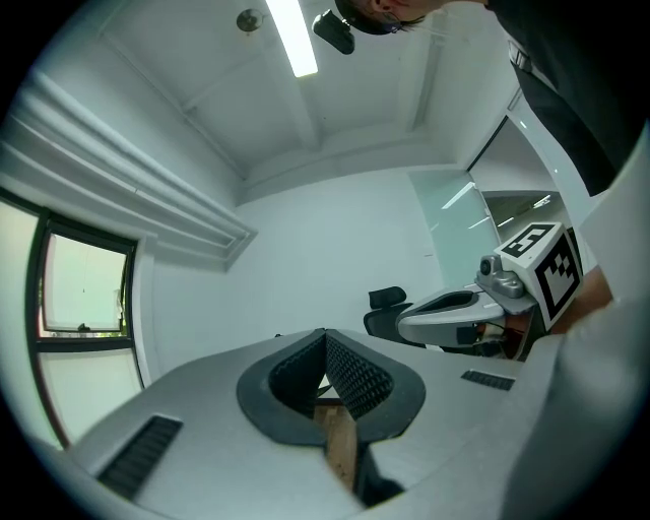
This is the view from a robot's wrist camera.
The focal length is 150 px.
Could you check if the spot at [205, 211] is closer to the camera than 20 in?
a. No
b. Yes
a

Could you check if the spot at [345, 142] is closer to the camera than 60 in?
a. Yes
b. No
b

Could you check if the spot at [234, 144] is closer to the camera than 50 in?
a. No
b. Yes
a

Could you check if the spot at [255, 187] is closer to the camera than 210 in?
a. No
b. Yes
b

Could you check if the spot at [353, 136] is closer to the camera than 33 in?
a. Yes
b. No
b

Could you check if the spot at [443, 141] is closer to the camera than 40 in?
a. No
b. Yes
a

